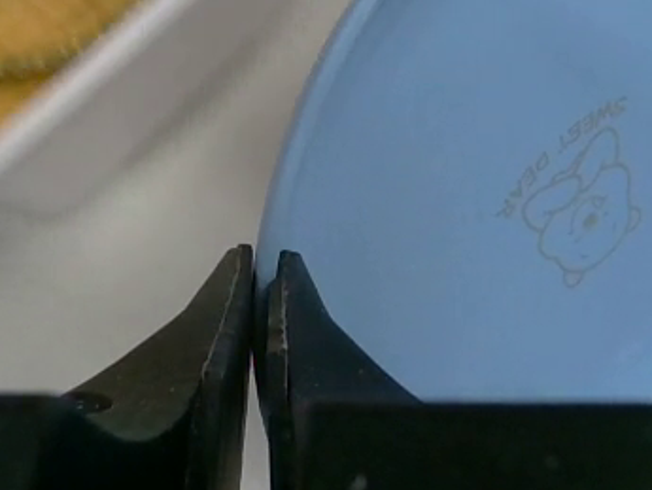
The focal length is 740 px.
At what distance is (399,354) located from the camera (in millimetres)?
180

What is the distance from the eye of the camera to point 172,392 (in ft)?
0.258

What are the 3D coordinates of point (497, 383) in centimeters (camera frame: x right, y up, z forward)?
(4.5, -3.6, 20.1)

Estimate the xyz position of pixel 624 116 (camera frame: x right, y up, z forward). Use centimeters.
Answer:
(7.5, 3.2, 18.6)

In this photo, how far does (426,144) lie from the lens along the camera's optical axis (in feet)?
0.531

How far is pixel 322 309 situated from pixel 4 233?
382mm

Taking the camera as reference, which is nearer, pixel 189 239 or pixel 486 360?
pixel 486 360

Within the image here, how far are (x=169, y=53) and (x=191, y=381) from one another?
295mm

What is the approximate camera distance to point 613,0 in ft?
0.557

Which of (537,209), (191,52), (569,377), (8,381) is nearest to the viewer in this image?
(537,209)

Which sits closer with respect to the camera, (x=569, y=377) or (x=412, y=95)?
(x=412, y=95)

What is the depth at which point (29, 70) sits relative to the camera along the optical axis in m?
0.384

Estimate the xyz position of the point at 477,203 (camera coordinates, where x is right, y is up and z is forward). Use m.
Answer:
(0.036, 0.010, 0.176)

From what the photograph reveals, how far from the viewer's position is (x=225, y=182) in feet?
1.472

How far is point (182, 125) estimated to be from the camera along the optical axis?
1.490 feet

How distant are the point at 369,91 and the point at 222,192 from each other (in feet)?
1.010

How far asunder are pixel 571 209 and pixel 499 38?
0.053 m

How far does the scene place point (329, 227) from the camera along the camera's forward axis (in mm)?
155

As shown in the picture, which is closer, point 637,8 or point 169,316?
point 637,8

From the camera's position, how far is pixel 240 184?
44.9 cm

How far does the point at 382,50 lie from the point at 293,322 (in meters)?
0.068

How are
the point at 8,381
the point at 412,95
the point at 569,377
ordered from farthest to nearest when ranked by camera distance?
the point at 8,381 → the point at 569,377 → the point at 412,95

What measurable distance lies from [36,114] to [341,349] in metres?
0.228
